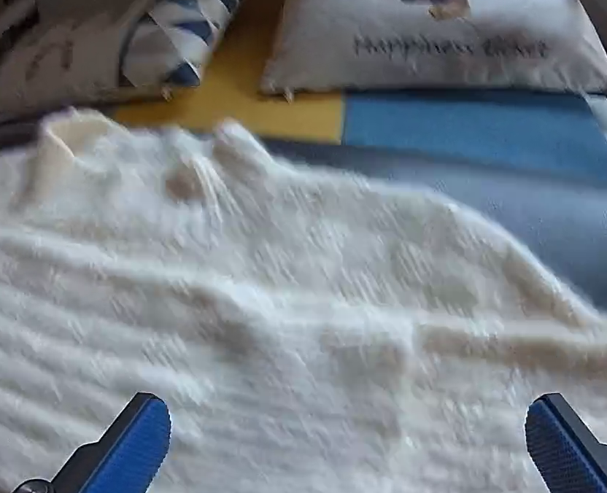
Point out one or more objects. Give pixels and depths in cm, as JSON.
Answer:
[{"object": "cream sweater", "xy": [236, 367], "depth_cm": 14.3}]

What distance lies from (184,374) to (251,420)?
29 millimetres

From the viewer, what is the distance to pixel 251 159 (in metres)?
0.22

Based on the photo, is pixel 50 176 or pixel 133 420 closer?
pixel 133 420

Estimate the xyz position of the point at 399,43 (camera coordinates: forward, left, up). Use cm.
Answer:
(57.1, -12.8, 28.5)

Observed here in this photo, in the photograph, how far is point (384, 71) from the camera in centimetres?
58.8

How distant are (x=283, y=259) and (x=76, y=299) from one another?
0.289ft

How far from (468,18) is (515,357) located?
568mm

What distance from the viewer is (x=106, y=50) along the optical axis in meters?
0.62

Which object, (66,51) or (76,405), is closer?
(76,405)

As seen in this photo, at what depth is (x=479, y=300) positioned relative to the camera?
0.15m

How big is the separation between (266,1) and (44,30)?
0.46 meters

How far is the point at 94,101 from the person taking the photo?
0.66 m

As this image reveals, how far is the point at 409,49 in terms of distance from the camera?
571mm

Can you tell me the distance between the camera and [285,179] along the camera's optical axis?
211mm

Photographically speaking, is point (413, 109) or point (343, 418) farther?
point (413, 109)

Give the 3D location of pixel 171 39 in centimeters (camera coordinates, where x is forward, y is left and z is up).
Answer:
(62.2, 20.9, 31.9)

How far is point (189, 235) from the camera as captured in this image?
0.633 feet
